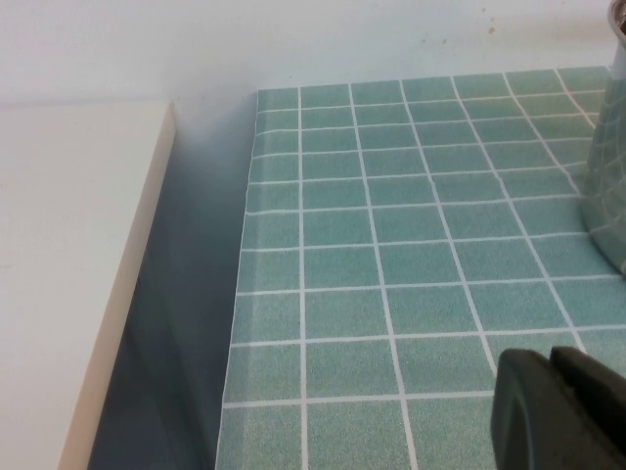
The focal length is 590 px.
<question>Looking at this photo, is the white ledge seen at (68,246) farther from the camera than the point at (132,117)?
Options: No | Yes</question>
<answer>No</answer>
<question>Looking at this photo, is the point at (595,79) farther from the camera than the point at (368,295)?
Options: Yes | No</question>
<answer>Yes</answer>
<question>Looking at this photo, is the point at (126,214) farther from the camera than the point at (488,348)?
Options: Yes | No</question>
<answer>Yes</answer>
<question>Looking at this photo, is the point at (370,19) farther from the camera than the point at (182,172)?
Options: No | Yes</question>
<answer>No</answer>
